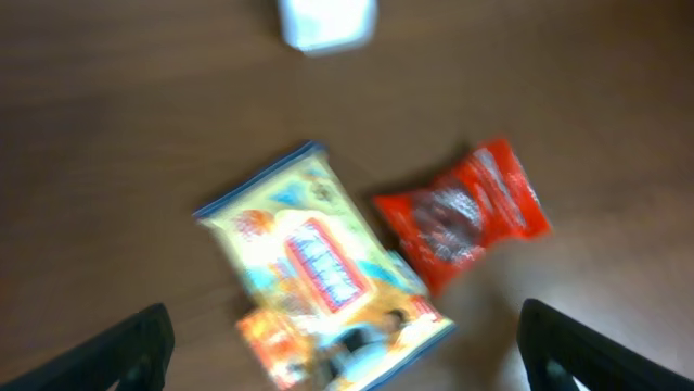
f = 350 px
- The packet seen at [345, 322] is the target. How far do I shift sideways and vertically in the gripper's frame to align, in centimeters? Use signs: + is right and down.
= -0.2, +15.9
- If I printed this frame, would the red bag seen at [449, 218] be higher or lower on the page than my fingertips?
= higher
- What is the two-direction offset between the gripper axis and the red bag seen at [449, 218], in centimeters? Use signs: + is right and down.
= +10.2, +10.5
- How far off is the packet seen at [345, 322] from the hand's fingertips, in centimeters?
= 22.1
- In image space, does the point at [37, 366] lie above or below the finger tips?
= below
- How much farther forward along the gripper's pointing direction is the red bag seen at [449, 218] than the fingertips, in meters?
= 0.239
